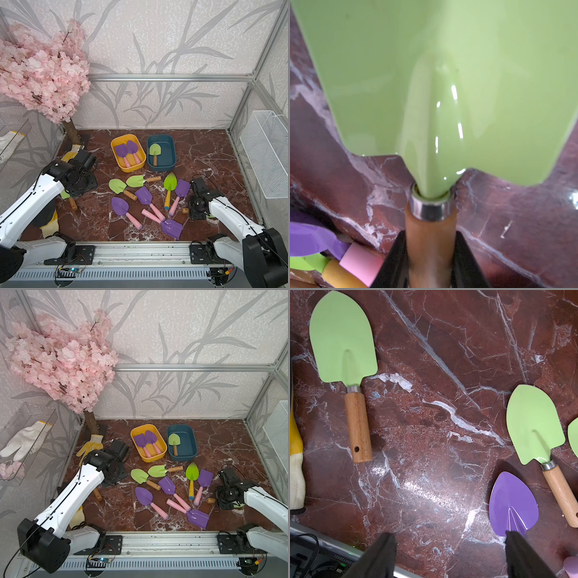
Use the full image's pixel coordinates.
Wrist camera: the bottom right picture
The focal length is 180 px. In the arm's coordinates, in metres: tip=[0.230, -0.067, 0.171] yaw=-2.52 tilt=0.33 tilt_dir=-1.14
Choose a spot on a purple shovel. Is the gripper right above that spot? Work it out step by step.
Purple shovel: at (514, 504)
Spot straight below the gripper: (442, 458)
Gap right in the image ≈ 0.101 m
Gap up in the image ≈ -0.063 m
Image right, in the arm's axes = (cos(yaw), sin(yaw)) = (cos(-2.52), sin(-2.52)) = (-0.813, -0.582)
Image up, in the arm's axes = (-sin(yaw), cos(yaw)) = (0.582, -0.813)
Move = gap right × image right + gap up × image up = 0.101 × (-0.813, -0.582) + (-0.063) × (0.582, -0.813) = (-0.119, -0.008) m
New position = tip + move = (0.230, -0.067) + (-0.119, -0.008) = (0.111, -0.075) m
Distance to move = √((-0.119)² + (-0.008)²) = 0.119 m
Lined up (within 0.02 m)? 0.119 ≥ 0.02, so no
